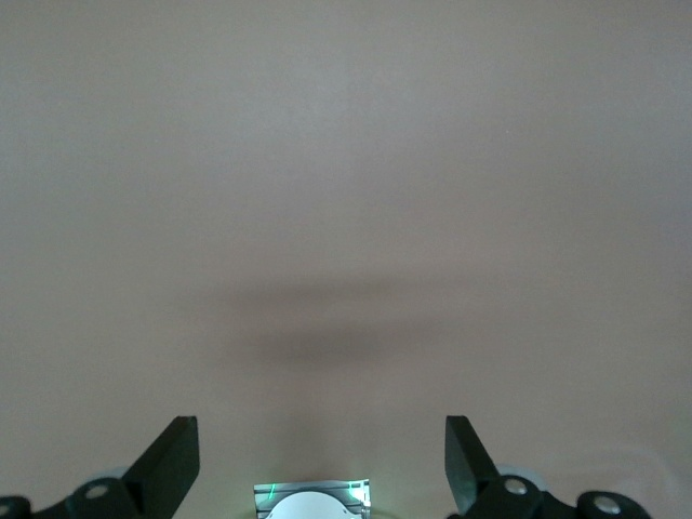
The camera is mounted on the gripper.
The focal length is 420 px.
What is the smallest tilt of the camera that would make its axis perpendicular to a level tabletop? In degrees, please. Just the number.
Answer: 11
